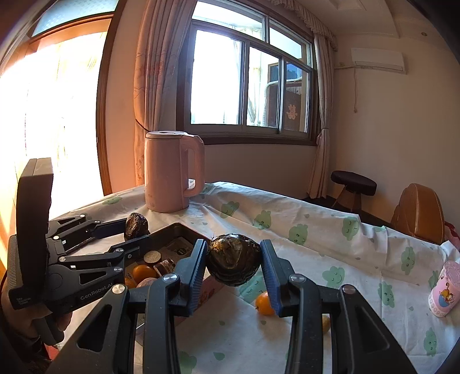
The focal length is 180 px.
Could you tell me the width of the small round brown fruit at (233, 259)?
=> 34 mm
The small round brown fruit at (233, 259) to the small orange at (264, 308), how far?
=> 153 mm
